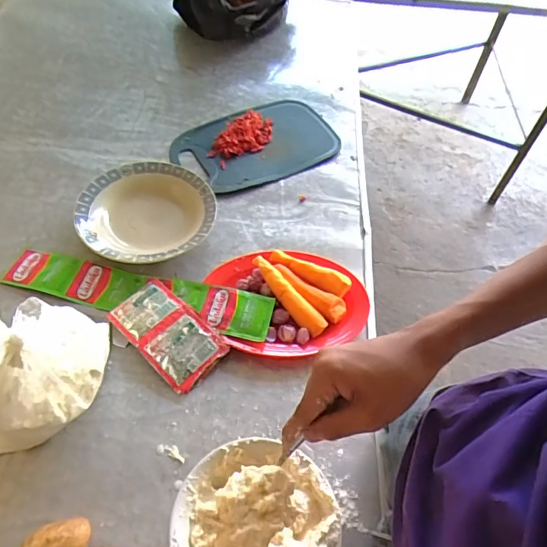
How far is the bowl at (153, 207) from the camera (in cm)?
68.5
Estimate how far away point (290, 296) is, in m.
0.60
